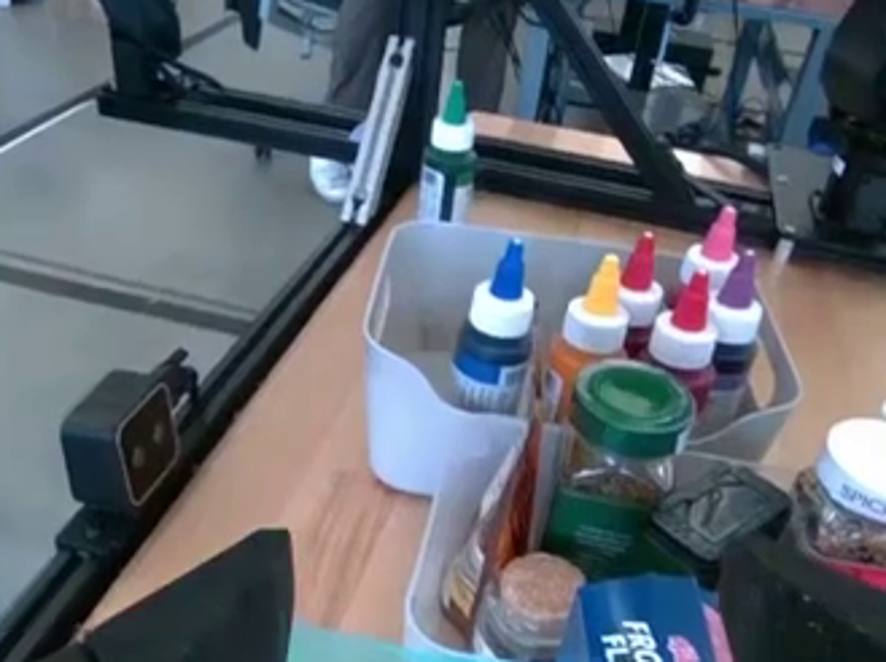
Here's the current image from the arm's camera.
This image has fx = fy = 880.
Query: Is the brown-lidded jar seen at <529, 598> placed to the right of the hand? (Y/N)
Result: Y
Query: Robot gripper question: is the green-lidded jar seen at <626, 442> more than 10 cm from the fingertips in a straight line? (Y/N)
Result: Y
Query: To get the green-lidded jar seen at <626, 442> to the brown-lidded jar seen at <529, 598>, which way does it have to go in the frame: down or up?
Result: down
